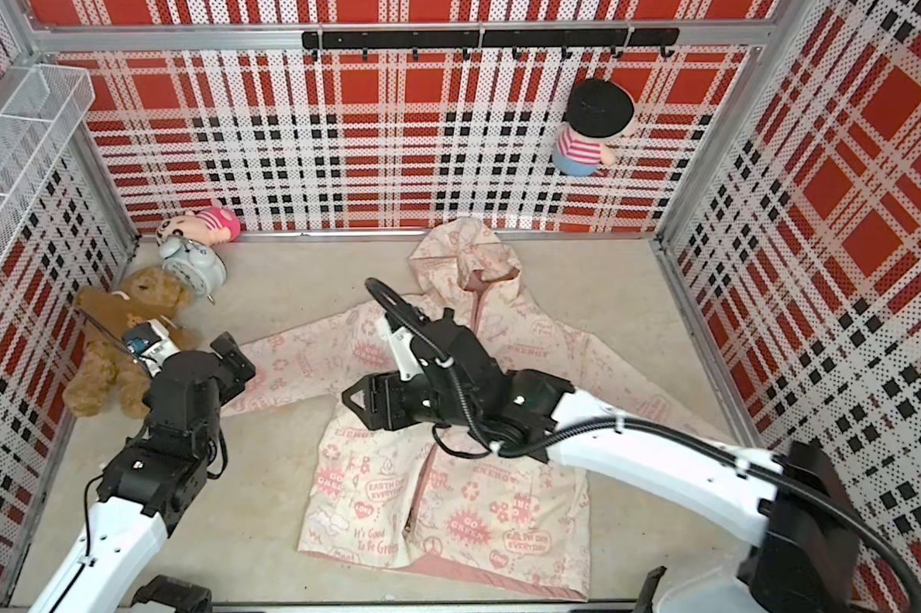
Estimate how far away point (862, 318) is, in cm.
78.2
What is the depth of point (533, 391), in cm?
56.6
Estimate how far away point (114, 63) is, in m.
0.963
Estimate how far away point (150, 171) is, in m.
1.148
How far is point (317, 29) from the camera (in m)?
0.895
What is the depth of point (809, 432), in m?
0.879
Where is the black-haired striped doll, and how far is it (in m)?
(597, 110), 0.942 m
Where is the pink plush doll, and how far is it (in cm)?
(211, 226), 117.7 cm
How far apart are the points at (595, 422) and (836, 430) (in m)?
0.571
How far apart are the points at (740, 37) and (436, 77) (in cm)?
48.8
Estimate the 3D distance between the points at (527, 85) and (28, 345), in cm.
95.9
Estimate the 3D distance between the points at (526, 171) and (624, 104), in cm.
26.6
